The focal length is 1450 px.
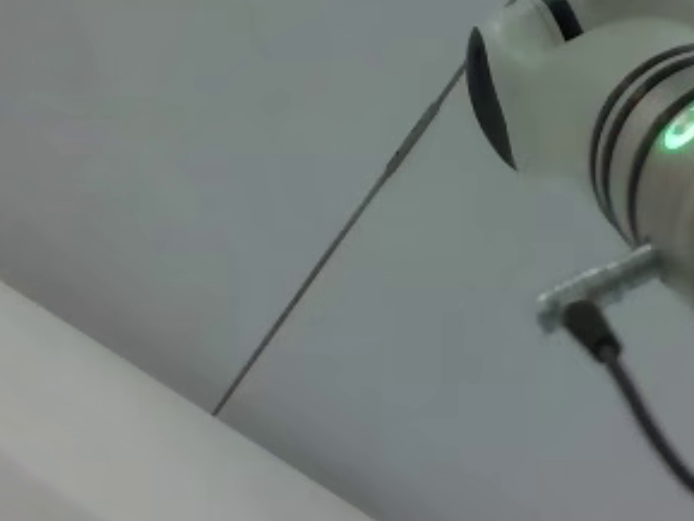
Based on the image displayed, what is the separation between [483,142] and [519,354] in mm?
121

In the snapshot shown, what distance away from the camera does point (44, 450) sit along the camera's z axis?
611mm

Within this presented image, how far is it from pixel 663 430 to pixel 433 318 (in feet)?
0.484

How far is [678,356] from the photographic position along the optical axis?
0.815m

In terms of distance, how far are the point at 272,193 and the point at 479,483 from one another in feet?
0.664

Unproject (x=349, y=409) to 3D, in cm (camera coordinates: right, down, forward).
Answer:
(0.1, 8.3, 81.8)

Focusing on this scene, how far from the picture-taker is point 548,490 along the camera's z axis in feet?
2.716

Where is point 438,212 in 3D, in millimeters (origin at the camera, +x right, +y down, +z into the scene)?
(50, -26, 798)

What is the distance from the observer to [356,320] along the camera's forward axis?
2.653 ft

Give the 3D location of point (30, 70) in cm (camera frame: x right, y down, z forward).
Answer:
(-16.9, -10.1, 77.9)

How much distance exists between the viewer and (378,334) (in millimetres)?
810

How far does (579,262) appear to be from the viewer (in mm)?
804

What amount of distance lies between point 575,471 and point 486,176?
177 mm

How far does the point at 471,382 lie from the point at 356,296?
0.082 m

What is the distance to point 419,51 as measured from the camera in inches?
30.71

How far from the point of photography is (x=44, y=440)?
2.028ft

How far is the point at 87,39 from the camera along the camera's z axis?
777 millimetres

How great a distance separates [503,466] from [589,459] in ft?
0.161
